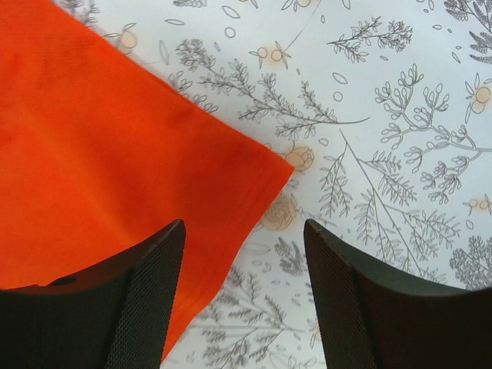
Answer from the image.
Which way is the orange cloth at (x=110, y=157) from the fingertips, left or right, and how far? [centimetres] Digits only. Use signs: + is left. 8.6
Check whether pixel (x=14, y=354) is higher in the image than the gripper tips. no
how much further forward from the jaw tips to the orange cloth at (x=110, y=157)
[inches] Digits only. 2.2
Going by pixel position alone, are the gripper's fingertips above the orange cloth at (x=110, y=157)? no
